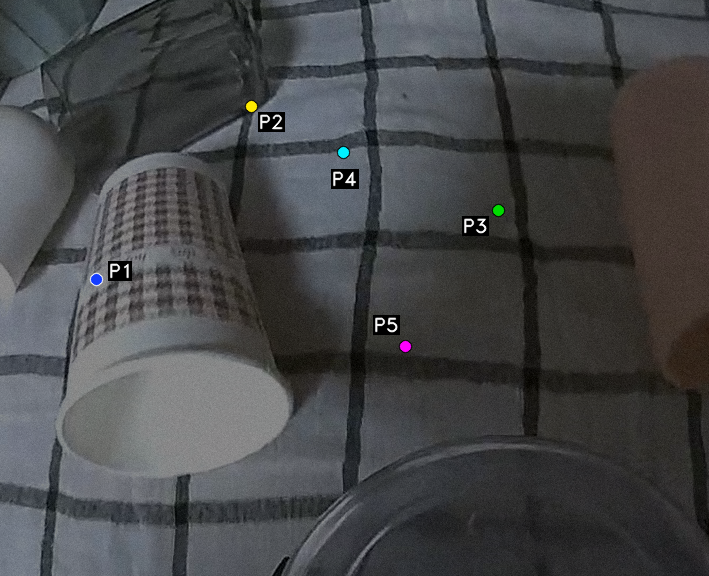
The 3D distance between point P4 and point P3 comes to 72 millimeters.
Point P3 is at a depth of 247 millimeters.
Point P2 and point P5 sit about 147 millimeters from each other.
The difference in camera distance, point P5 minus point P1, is 35 millimeters.
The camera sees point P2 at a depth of 300 millimeters.
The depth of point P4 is 276 millimeters.
